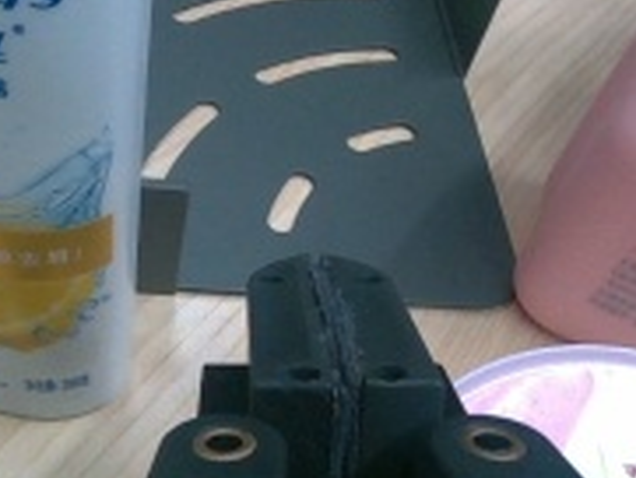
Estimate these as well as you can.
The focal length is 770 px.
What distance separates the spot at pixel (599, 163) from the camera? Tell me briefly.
Looks like 18.3 centimeters.
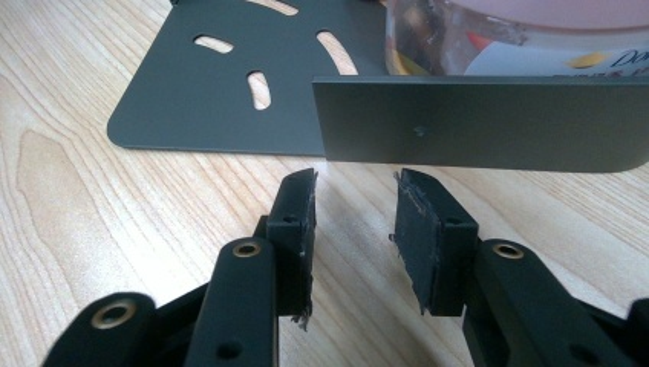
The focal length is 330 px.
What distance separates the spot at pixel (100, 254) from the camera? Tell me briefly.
Looks like 12.0 centimeters.
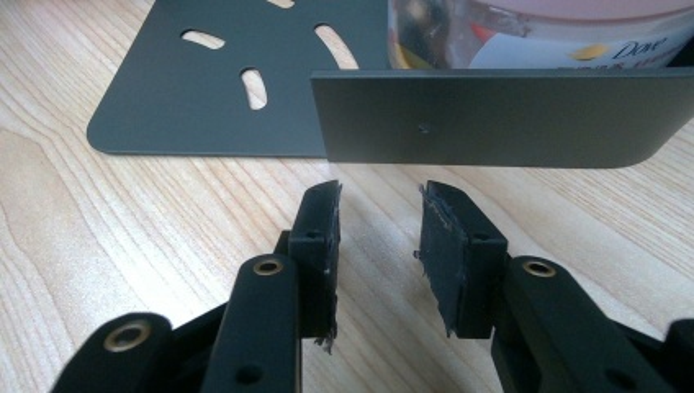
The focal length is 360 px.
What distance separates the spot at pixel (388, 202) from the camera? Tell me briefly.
Looks like 12.0 centimeters.
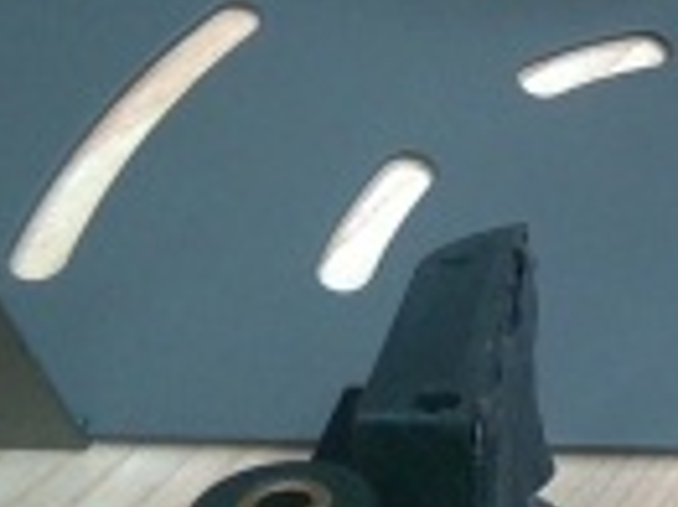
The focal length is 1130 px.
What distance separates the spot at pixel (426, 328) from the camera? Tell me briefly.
Looks like 8.7 centimeters.
